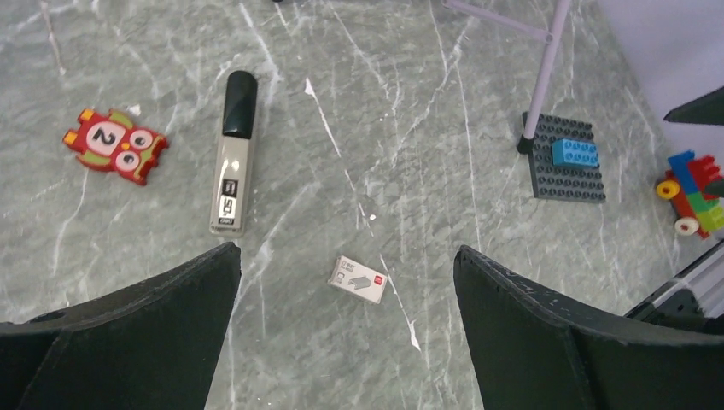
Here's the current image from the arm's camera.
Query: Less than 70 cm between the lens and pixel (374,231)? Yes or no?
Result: Yes.
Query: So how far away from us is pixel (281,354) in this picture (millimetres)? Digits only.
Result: 345
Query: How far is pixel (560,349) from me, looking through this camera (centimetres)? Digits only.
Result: 7.0
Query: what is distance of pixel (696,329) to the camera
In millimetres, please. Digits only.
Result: 469
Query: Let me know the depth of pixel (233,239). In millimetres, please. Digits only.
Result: 355
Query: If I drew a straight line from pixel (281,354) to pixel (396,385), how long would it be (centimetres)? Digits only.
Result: 12.4
